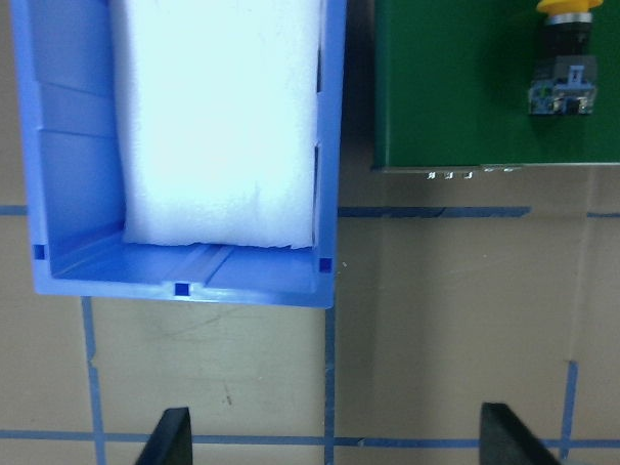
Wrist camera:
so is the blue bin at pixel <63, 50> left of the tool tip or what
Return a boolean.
true
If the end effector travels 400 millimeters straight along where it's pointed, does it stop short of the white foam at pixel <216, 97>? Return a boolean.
false
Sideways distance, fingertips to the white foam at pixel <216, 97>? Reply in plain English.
For the white foam at pixel <216, 97>: 80 millimeters to the left.
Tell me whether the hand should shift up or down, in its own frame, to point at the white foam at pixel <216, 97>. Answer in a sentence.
For pointing at the white foam at pixel <216, 97>, the required vertical shift in the end effector's frame is up.
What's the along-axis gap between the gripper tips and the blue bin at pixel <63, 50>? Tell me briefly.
184 millimeters or so.
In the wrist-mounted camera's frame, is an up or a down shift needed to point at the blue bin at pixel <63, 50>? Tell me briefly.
Needs to go up.
